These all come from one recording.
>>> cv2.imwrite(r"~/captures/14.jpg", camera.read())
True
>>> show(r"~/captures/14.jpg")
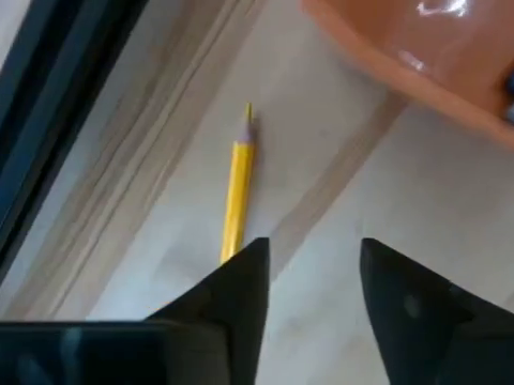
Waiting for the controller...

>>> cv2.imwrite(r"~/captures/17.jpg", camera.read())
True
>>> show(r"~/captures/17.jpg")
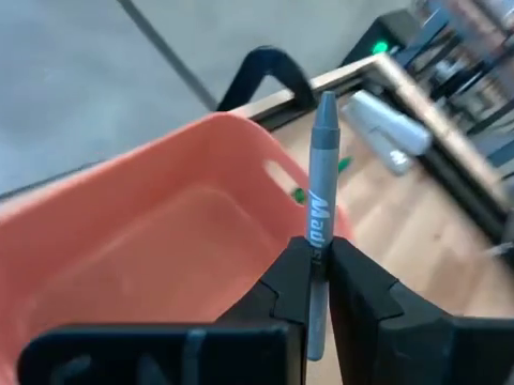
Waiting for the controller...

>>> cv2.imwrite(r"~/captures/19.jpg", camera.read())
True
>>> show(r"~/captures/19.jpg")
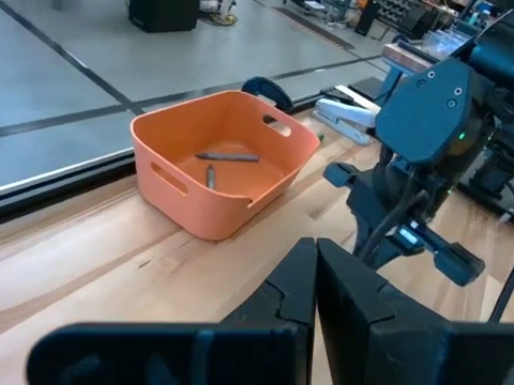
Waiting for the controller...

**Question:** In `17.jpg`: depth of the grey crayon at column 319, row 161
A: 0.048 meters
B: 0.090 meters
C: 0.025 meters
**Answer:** B

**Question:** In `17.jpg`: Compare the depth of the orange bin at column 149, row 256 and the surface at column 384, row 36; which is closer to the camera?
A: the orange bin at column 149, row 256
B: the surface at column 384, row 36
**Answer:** A

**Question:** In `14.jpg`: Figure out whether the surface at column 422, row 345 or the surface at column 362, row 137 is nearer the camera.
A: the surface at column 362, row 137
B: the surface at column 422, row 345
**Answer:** B

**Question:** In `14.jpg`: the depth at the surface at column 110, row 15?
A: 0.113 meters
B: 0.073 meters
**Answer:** A

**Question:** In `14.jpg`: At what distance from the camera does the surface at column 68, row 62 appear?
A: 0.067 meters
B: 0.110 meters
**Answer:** B

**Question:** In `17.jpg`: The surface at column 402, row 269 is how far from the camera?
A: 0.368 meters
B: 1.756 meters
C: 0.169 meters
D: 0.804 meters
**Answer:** A

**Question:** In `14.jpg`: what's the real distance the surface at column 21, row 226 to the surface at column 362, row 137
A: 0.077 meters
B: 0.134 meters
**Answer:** B

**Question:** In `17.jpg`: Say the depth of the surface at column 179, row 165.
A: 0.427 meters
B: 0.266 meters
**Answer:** B

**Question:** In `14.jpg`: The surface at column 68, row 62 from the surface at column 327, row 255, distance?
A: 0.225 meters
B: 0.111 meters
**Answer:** B

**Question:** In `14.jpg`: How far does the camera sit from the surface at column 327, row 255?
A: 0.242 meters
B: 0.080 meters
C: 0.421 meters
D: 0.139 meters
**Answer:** D

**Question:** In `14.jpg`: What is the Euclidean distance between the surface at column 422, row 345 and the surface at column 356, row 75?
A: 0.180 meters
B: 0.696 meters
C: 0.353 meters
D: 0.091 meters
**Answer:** D

